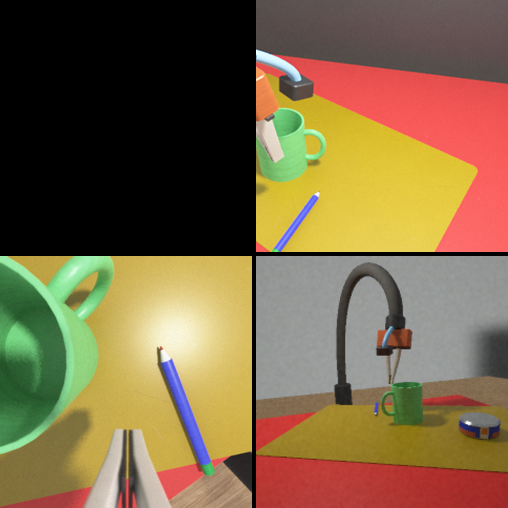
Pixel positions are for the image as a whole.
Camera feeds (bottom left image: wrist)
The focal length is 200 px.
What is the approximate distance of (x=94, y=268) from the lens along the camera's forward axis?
0.093 meters

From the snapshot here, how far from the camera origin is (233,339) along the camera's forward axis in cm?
18.2

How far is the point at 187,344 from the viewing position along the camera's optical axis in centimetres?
18.1

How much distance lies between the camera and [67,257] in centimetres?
16.6

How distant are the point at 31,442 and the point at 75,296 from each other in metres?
0.142

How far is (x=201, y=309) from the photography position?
0.580 ft

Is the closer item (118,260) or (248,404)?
(118,260)

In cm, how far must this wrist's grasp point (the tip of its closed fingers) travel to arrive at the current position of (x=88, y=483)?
13.1

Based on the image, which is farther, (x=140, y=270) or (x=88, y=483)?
(x=88, y=483)

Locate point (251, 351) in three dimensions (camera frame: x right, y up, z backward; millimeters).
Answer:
(117, 29, -184)

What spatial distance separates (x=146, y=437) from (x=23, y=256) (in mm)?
193

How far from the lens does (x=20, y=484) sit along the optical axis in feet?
0.640

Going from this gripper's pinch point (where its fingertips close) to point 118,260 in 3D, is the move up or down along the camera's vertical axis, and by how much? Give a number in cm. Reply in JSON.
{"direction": "up", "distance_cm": 13.4}

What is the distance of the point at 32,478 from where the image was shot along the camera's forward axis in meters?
0.195

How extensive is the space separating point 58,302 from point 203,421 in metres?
0.169

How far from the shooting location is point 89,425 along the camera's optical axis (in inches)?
7.43

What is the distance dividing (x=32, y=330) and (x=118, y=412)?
0.105 m

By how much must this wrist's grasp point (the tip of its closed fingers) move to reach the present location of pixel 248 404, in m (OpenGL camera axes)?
(0.118, 0.009, -0.097)

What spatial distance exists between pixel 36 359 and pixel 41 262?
82 millimetres

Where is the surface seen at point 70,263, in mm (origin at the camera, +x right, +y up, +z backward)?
(-24, 52, -86)

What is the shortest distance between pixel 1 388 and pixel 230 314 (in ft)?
0.666

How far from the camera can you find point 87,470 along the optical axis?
0.196m

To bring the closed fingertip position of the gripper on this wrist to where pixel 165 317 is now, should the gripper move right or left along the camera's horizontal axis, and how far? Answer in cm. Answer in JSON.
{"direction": "right", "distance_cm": 3.5}

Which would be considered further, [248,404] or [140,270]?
[248,404]

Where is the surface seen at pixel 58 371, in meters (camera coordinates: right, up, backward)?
(-0.060, 0.010, -0.176)
